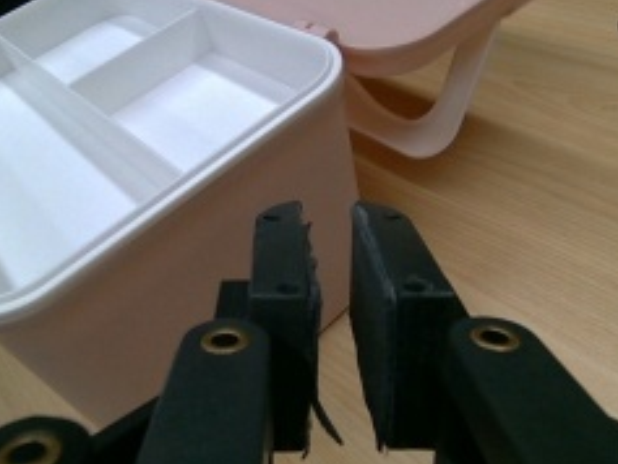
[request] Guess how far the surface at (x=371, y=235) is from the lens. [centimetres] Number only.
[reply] 9
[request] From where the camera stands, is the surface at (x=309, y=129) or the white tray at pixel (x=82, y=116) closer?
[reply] surface at (x=309, y=129)
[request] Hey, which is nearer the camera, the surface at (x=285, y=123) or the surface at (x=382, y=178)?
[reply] surface at (x=285, y=123)
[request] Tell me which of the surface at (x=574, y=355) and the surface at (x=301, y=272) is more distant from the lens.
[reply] surface at (x=574, y=355)
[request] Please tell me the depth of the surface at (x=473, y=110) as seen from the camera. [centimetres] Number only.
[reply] 37
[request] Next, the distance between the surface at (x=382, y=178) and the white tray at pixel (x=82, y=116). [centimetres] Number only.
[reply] 18
